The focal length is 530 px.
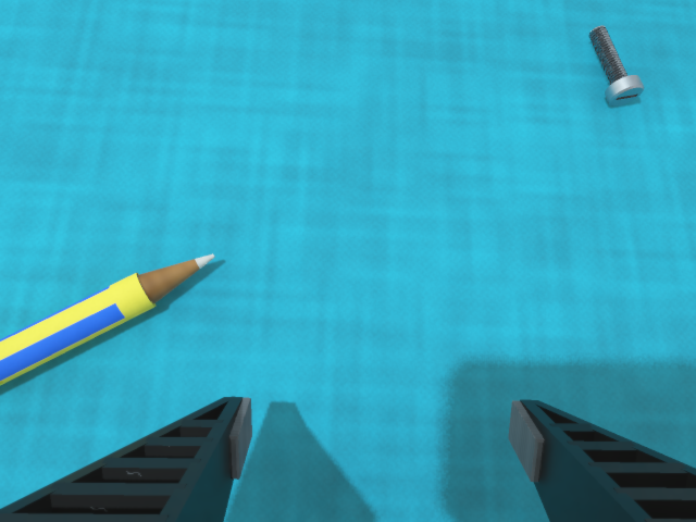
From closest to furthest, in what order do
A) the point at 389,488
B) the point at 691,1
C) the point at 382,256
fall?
the point at 389,488 → the point at 382,256 → the point at 691,1

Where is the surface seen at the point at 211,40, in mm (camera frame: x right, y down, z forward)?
(-47, -77, 184)

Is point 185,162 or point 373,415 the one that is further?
point 185,162

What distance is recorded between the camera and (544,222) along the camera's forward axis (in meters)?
0.170

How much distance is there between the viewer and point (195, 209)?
0.164 metres

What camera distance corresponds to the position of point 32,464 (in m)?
0.138

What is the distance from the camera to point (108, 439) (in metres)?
0.141

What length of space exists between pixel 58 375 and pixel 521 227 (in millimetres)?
143

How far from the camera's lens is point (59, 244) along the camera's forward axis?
6.20 inches

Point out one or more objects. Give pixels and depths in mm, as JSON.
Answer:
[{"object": "pen", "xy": [89, 318], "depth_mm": 141}, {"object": "bolt", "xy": [614, 70], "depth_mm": 181}]

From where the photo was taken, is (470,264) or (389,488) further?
(470,264)

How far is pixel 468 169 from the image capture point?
0.571 feet

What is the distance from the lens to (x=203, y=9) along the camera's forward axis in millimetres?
188

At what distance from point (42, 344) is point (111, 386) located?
0.021 metres

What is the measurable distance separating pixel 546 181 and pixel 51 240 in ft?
0.512

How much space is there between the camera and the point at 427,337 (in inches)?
6.12

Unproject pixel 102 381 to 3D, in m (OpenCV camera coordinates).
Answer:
(-0.068, 0.033, 0.146)

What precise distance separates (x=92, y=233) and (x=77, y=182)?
18mm
